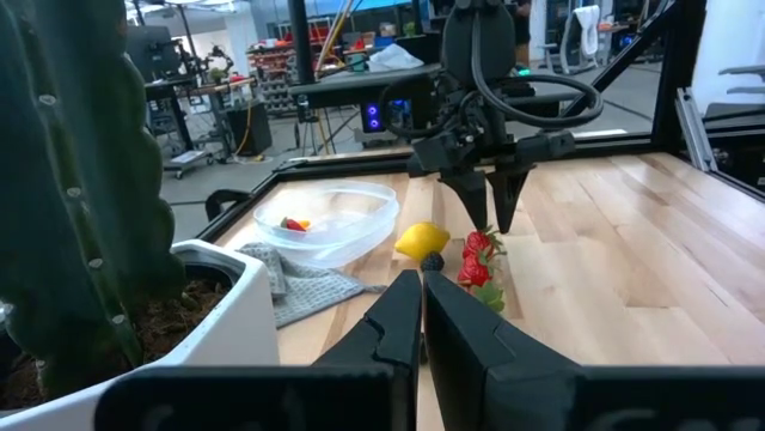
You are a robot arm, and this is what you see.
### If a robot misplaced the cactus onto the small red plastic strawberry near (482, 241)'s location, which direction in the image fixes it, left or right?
left

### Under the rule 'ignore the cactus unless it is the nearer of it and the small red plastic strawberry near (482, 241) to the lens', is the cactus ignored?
no

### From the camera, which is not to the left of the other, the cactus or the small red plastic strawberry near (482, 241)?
the small red plastic strawberry

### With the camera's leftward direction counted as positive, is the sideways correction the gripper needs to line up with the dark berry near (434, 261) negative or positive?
negative

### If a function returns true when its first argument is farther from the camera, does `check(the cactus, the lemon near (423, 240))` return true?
no

